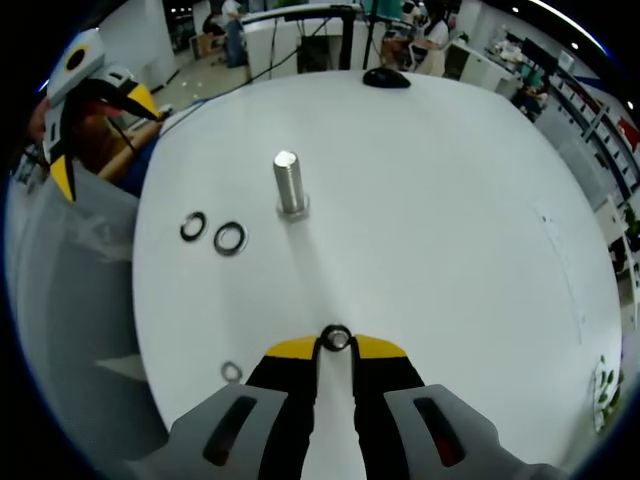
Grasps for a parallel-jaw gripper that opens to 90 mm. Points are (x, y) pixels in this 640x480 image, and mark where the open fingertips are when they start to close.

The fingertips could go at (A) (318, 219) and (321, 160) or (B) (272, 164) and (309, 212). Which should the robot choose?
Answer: B

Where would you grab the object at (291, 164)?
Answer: [[261, 187], [318, 186]]

